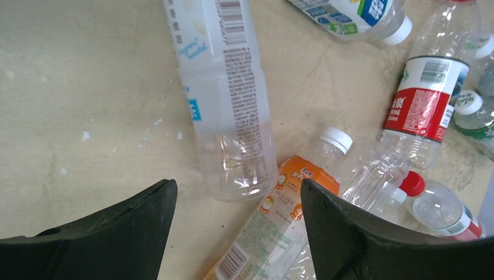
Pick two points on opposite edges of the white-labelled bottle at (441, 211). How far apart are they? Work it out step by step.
True span ~ 6.1 cm
Edge pixels: (429, 228), (454, 194)
Apparent span = sqrt((454 - 429)**2 + (228 - 194)**2) = 42 px
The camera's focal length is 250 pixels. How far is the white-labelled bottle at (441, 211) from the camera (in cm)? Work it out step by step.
Distance = focal length * true span / apparent span = 250 * 6.1 / 42 = 36.3 cm
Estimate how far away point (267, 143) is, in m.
0.193
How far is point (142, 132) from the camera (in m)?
0.208
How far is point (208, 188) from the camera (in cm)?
19.4
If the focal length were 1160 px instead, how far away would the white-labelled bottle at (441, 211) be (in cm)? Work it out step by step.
Distance = focal length * true span / apparent span = 1160 * 6.1 / 42 = 168.5 cm
